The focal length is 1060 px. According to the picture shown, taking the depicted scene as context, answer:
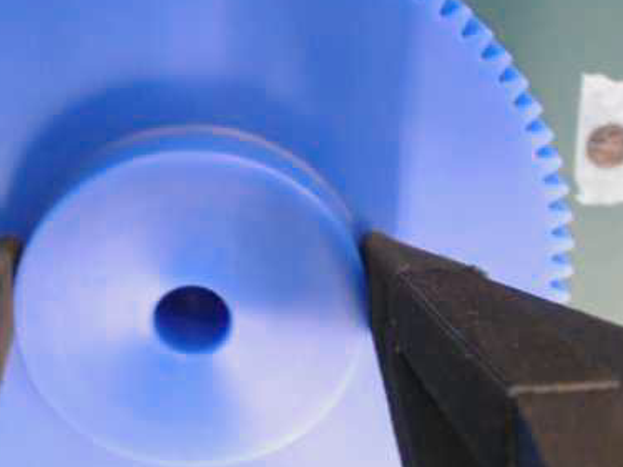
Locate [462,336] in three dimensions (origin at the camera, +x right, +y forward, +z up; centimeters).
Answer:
(1.6, 11.6, -1.1)

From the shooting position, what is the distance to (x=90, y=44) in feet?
0.471

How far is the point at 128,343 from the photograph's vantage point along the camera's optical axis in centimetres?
14.3

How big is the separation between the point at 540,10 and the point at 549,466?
7.39 inches

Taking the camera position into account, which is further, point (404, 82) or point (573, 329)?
point (404, 82)

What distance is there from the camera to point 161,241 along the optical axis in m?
0.138

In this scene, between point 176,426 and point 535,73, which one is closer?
point 176,426

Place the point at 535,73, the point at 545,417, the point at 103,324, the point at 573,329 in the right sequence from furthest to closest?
the point at 535,73
the point at 103,324
the point at 573,329
the point at 545,417

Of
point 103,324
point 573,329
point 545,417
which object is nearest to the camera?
point 545,417

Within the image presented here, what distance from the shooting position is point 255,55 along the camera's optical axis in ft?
0.479

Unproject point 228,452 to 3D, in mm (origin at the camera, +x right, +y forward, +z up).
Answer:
(-12, 149, -31)

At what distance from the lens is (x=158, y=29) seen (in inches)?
5.67

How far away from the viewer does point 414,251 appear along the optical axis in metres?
0.151

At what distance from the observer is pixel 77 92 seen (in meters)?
0.145

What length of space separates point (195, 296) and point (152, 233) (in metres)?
0.017

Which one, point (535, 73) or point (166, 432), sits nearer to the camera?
point (166, 432)

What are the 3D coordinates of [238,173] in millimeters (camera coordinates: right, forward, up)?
(-9, 135, 8)

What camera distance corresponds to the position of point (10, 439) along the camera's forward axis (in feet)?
0.510

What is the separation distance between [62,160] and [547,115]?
0.152 metres

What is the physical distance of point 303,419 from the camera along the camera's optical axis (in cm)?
15.0

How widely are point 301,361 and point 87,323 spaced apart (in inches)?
1.17
